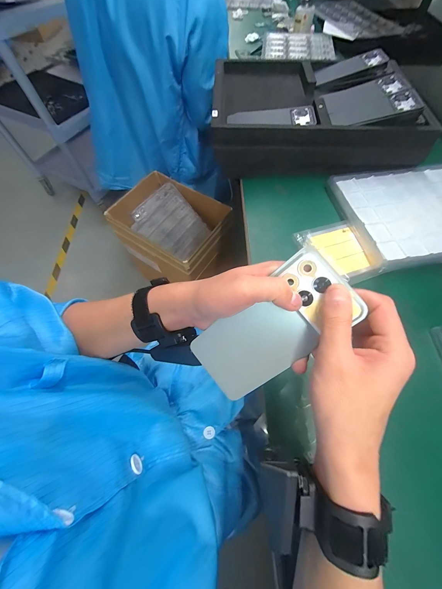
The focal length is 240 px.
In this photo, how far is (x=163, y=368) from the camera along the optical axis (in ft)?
1.429

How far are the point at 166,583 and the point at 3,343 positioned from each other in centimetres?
24.2

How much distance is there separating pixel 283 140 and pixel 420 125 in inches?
9.82

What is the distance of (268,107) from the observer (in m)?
0.473

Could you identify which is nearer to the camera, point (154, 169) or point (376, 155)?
point (376, 155)

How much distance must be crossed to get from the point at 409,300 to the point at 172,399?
428mm

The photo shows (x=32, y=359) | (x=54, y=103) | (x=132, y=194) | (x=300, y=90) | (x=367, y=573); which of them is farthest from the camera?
(x=54, y=103)

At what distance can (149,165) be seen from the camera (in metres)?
0.976

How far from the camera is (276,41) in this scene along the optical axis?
2.407 ft

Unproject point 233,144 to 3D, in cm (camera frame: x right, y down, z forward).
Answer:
(2.6, -29.2, 45.0)

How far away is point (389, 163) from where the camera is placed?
0.458 metres

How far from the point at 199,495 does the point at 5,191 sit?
2184 millimetres

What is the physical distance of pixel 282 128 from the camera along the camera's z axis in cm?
42.8

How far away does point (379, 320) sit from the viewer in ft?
0.570

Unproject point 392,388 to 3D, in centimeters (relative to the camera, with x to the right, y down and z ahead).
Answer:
(11.7, 6.3, 16.4)

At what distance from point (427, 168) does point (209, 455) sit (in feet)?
2.322

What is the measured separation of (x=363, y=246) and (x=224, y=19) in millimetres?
727

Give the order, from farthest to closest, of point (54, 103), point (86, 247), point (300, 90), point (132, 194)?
point (86, 247) > point (54, 103) > point (132, 194) > point (300, 90)

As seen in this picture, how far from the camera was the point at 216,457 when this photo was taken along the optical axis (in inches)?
16.64

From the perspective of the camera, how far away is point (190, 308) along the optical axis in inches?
8.67

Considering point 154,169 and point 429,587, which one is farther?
point 154,169

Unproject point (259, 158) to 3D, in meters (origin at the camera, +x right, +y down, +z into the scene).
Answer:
(0.081, -0.281, 0.475)

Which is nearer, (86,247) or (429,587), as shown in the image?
(429,587)
